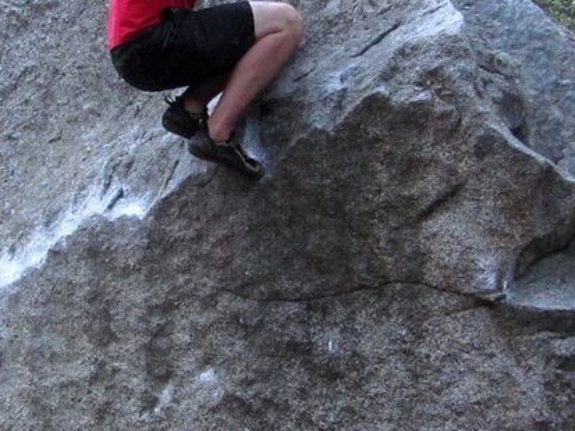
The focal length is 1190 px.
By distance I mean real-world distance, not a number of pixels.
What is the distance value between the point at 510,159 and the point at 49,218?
5.21 feet

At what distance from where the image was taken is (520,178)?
130 inches

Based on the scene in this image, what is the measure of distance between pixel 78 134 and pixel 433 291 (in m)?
1.49

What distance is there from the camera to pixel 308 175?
136 inches

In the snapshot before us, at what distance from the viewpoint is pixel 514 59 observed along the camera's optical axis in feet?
12.8

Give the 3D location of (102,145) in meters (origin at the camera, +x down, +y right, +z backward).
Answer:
(-0.24, -0.64, -4.07)

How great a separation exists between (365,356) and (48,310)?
1.06 metres

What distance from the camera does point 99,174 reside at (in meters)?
3.96

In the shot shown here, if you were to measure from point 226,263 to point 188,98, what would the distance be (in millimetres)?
510

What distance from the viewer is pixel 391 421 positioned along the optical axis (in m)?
3.37

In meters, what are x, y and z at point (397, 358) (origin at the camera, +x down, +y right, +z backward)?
(0.40, 0.31, -3.37)

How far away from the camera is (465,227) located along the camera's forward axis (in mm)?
3324

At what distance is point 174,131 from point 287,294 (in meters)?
0.59

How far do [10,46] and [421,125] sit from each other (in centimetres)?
179

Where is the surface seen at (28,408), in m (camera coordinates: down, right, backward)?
(0.62, -0.83, -3.77)

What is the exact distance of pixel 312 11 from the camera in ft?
12.5

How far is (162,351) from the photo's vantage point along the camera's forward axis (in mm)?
3628

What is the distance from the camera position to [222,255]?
11.7 feet
